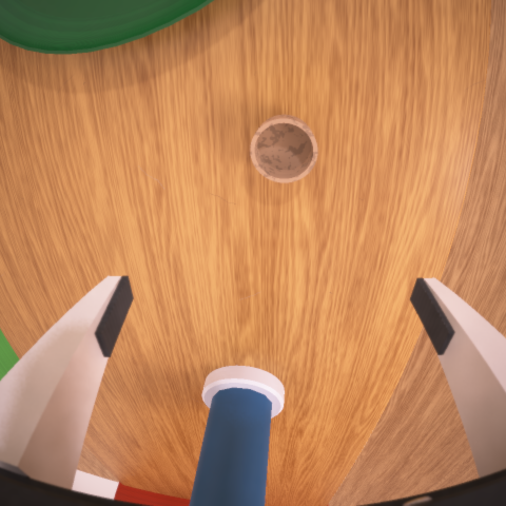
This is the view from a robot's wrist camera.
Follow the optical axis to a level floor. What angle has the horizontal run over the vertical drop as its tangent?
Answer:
Approx. 34°.
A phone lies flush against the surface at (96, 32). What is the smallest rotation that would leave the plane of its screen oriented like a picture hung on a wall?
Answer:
Approx. 54°.
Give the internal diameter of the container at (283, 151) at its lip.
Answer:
Approx. 35 millimetres.
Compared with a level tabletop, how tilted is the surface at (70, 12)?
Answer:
Approx. 0°.
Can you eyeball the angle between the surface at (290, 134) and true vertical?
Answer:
Approx. 90°.
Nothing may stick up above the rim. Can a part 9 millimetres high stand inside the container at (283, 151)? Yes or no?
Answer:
Yes.
